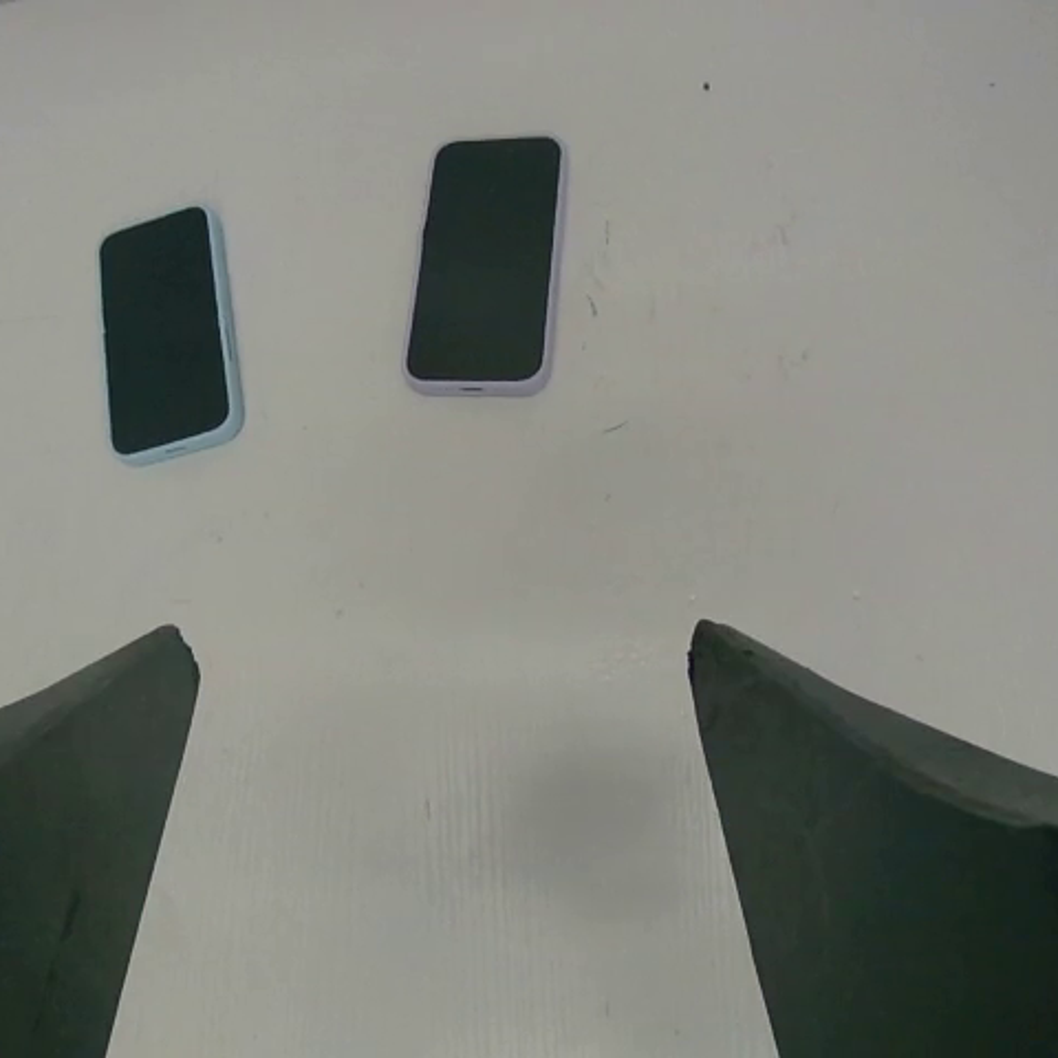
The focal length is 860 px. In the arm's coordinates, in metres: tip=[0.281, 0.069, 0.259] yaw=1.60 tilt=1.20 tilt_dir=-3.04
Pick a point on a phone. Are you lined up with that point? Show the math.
Phone: pixel (483, 303)
Where the gripper would land if it went straight down: (558, 745)
Gap right in the image ≈ -0.028 m
Gap up in the image ≈ 0.219 m
Image right, in the arm's axes = (cos(yaw), sin(yaw)) = (cos(1.60), sin(1.60)) = (-0.029, 1.000)
Image up, in the arm's axes = (-sin(yaw), cos(yaw)) = (-1.000, -0.029)
Move = gap right × image right + gap up × image up = -0.028 × (-0.029, 1.000) + 0.219 × (-1.000, -0.029) = (-0.218, -0.034) m
Goal = tip + move = (0.281, 0.069) + (-0.218, -0.034) = (0.063, 0.035) m
Length of the move = √((-0.218)² + (-0.034)²) = 0.221 m
Lined up (within 0.02 m)? 0.221 ≥ 0.02, so no
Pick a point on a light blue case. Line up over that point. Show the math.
Light blue case: pixel (234, 419)
Where the gripper would land if it went straight down: (558, 745)
Gap right in the image ≈ -0.162 m
Gap up in the image ≈ 0.170 m
Image right, in the arm's axes = (cos(yaw), sin(yaw)) = (cos(1.60), sin(1.60)) = (-0.029, 1.000)
Image up, in the arm's axes = (-sin(yaw), cos(yaw)) = (-1.000, -0.029)
Move = gap right × image right + gap up × image up = -0.162 × (-0.029, 1.000) + 0.170 × (-1.000, -0.029) = (-0.165, -0.167) m
Goal = tip + move = (0.281, 0.069) + (-0.165, -0.167) = (0.116, -0.098) m
Length of the move = √((-0.165)² + (-0.167)²) = 0.235 m
Lined up before the move (within 0.02 m)? 0.235 ≥ 0.02, so no
